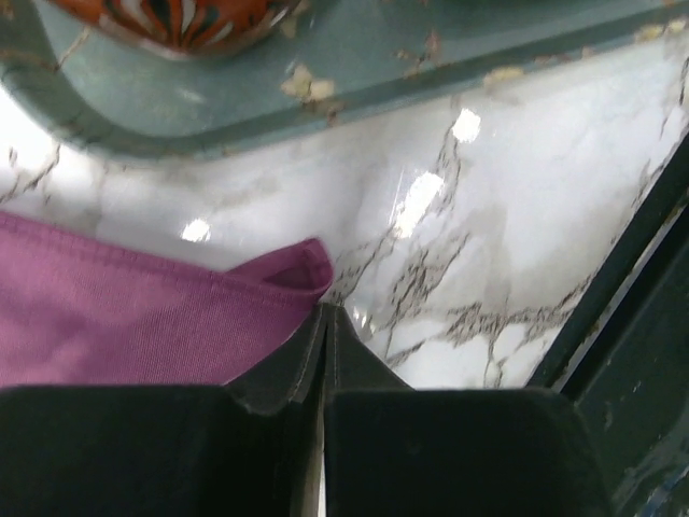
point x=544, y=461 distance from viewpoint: 3 cm
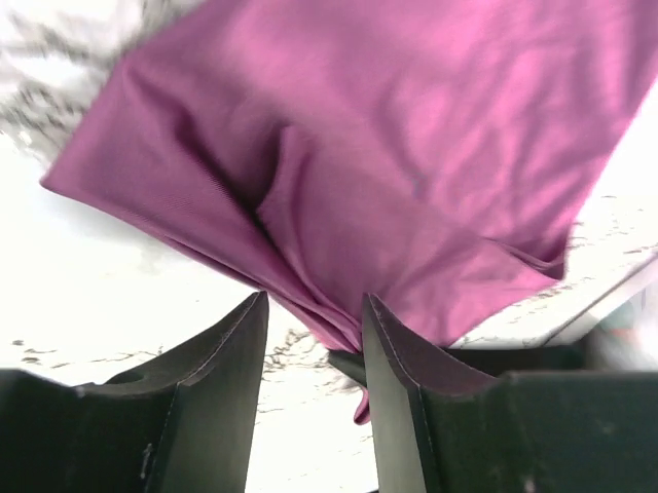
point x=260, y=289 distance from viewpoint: 18 cm
